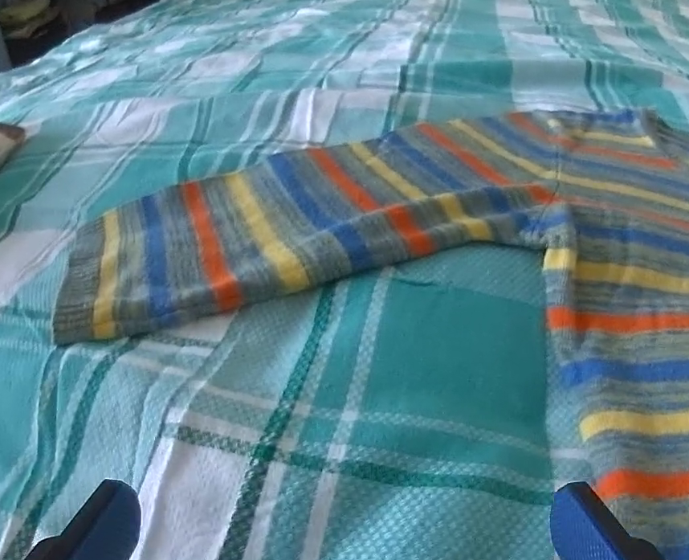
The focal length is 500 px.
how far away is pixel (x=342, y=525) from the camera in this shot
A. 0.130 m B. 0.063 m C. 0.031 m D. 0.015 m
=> A
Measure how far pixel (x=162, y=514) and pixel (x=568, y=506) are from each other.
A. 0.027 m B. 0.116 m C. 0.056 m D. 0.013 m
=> B
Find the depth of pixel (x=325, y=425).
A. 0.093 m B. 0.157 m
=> B
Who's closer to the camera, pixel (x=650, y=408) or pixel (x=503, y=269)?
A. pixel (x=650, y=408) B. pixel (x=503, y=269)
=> A
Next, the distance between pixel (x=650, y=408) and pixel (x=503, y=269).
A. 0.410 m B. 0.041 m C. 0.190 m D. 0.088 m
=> D
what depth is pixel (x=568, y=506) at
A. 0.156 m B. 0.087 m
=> B
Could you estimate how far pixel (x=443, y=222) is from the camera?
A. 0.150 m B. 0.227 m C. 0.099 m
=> B
